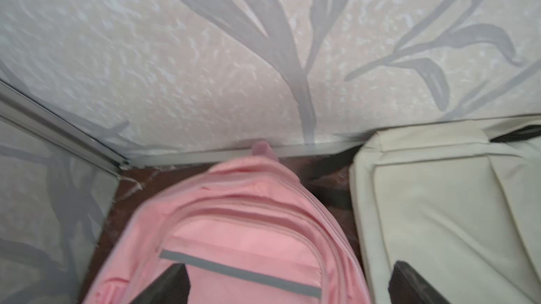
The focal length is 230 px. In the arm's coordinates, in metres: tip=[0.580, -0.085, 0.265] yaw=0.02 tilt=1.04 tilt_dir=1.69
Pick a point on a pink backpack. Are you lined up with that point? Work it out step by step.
Pink backpack: pixel (279, 294)
Spot straight below the gripper: (315, 289)
Gap right in the image ≈ -0.042 m
Gap up in the image ≈ -0.004 m
Image right, in the arm's axes = (cos(yaw), sin(yaw)) = (cos(0.02), sin(0.02)) = (1.000, 0.020)
Image up, in the arm's axes = (-sin(yaw), cos(yaw)) = (-0.020, 1.000)
Move = gap right · image right + gap up · image up = -0.042 · (1.000, 0.020) + (-0.004) · (-0.020, 1.000) = (-0.042, -0.005) m
Goal = tip + move = (0.580, -0.085) + (-0.042, -0.005) = (0.538, -0.090) m
Distance to move = √((-0.042)² + (-0.005)²) = 0.042 m
Lined up (within 0.02 m)? 0.042 ≥ 0.02, so no
